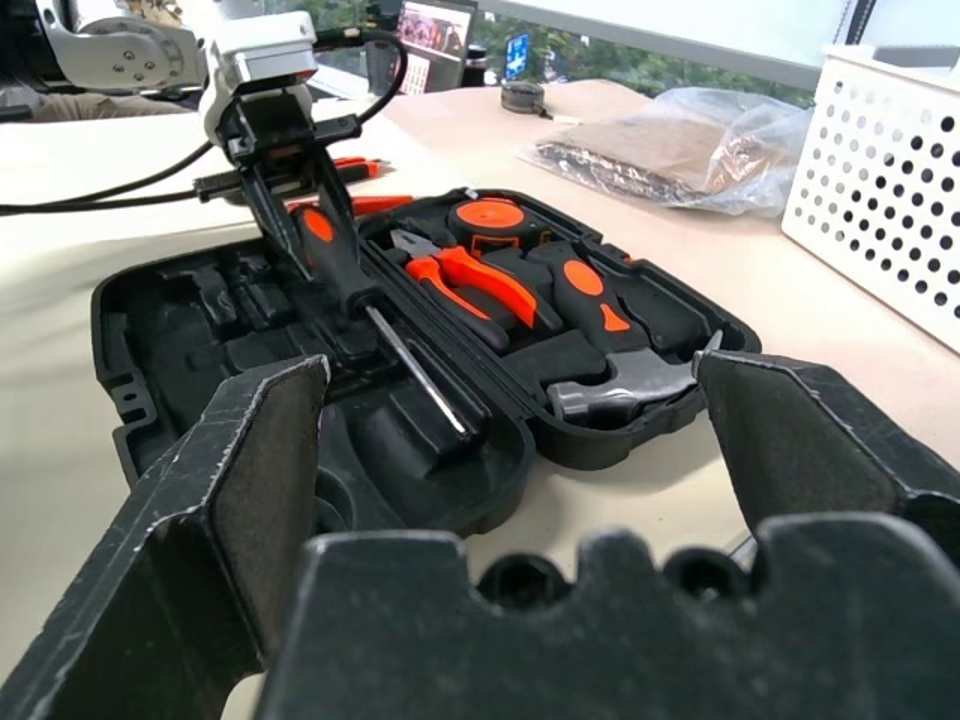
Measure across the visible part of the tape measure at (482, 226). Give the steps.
Actual size ≈ 6.0 cm
Edges: (451, 230), (539, 221)
Size in pixels = √((539 − 451)² + (230 − 221)²) = 88 px
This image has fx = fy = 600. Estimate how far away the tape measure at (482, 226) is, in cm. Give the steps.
Distance from the camera = focal length × actual size / size in pixels = 600 × 6.0 / 88 = 40.9 cm
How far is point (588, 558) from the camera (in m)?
0.05
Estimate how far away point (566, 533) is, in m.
0.24
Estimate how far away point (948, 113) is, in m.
0.34
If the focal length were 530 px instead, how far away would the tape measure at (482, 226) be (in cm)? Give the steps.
Distance from the camera = focal length × actual size / size in pixels = 530 × 6.0 / 88 = 36.1 cm
